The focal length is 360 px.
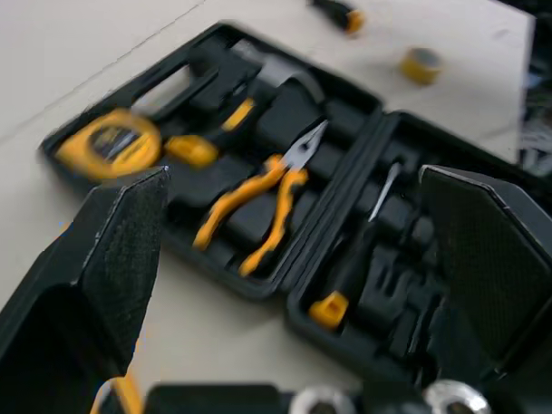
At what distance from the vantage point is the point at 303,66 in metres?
0.35

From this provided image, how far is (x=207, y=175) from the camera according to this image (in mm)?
250

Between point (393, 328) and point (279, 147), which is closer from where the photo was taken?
point (393, 328)

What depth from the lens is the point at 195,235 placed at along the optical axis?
9.28 inches

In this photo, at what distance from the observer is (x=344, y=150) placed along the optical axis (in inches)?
11.67

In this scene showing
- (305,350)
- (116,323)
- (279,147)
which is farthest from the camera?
(279,147)

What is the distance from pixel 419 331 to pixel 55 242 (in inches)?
8.40

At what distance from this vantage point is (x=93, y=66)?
0.32m

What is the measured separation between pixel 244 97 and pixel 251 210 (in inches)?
4.63

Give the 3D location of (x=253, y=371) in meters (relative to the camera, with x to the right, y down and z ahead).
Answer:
(-0.013, 0.091, 0.195)

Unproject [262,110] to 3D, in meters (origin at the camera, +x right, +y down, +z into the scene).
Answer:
(-0.012, -0.083, 0.302)

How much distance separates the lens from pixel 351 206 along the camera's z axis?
26.0 centimetres

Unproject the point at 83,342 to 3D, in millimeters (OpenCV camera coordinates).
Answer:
(-33, 24, 61)

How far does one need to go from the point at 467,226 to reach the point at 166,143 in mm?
227

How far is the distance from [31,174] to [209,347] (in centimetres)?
17.0

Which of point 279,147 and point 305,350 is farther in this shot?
point 279,147

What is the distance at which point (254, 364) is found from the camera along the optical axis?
7.76 inches

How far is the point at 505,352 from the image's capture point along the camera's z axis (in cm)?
6.5

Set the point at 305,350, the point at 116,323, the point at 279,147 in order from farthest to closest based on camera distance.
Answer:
the point at 279,147, the point at 305,350, the point at 116,323

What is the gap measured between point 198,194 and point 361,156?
0.14 meters

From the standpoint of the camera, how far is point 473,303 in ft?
0.24

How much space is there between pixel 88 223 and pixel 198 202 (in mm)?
172

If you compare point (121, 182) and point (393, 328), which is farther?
point (393, 328)
